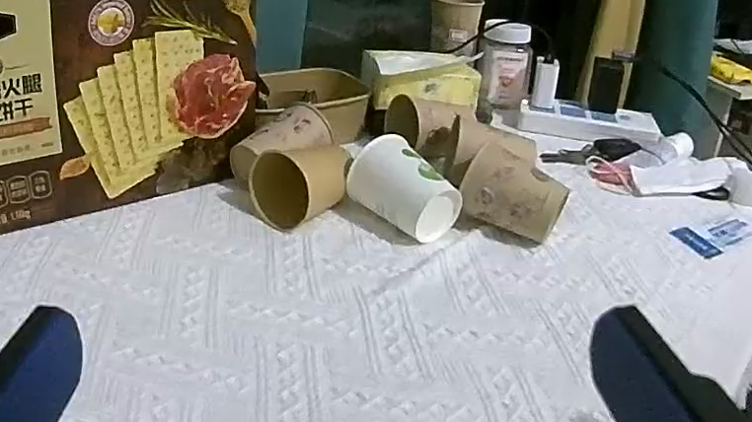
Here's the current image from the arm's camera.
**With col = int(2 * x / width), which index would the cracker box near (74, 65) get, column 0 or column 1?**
Column 0

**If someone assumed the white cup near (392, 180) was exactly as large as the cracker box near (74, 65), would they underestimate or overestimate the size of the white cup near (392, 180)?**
Overestimate

